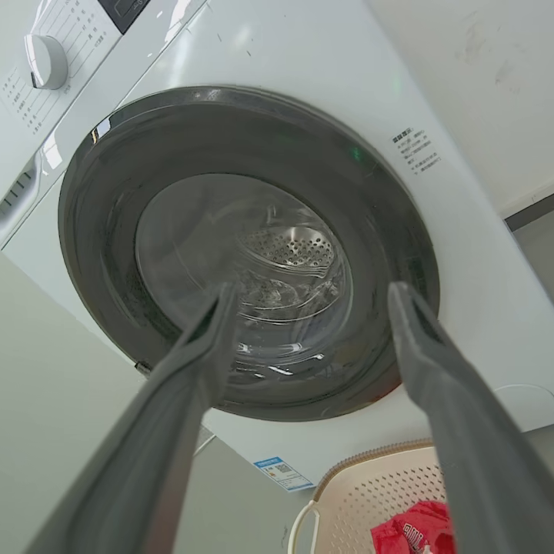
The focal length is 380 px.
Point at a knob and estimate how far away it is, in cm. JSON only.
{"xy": [45, 51], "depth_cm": 39.3}
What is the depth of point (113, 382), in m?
1.265
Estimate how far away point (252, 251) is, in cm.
53.4
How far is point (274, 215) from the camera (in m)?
0.487
